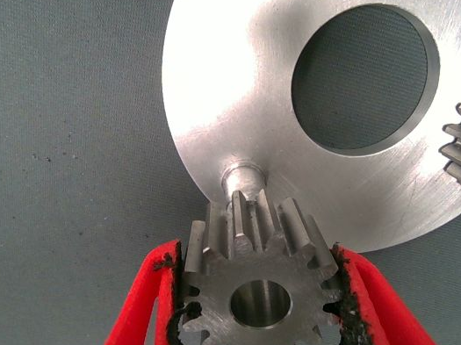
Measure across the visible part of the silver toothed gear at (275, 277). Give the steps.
Actual size ≈ 3.6 cm
Edges: (184, 274), (334, 279)
Apparent size = √((334 - 184)² + (279 - 274)²) = 150 px
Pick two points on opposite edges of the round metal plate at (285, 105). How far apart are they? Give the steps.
Actual size ≈ 10.4 cm
Edges: (165, 105), (454, 105)
Apparent size = 454 - 165 = 289 px
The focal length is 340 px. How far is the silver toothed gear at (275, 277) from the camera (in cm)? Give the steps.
Distance = focal length · actual size / apparent size = 340 · 3.6 / 150 = 8.2 cm
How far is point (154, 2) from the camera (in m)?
0.113
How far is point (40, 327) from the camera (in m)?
0.167
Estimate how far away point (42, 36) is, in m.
0.117
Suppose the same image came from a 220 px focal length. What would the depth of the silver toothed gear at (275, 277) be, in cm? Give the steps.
Distance = focal length · actual size / apparent size = 220 · 3.6 / 150 = 5.3 cm
